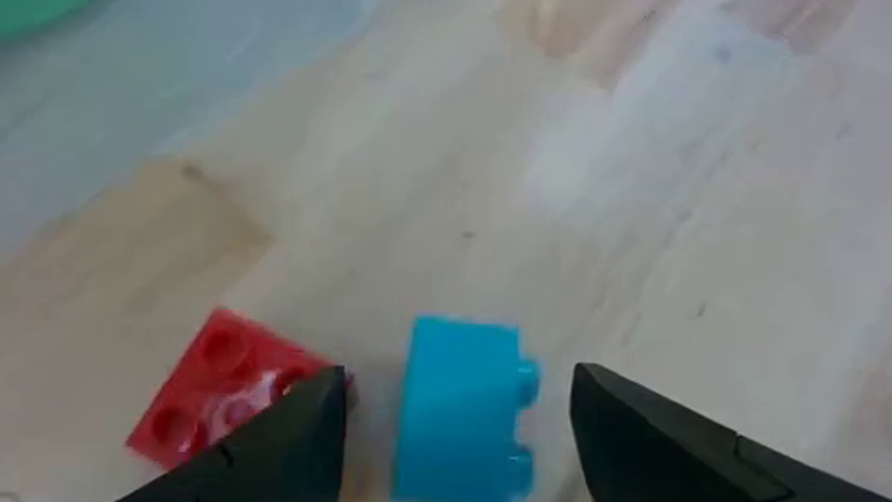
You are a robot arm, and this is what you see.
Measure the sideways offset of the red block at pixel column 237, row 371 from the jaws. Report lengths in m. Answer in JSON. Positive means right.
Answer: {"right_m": -0.044}
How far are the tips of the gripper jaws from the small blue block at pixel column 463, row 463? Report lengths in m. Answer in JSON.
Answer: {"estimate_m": 0.017}
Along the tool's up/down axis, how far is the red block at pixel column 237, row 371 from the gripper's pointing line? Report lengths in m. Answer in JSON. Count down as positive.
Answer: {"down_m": -0.005}
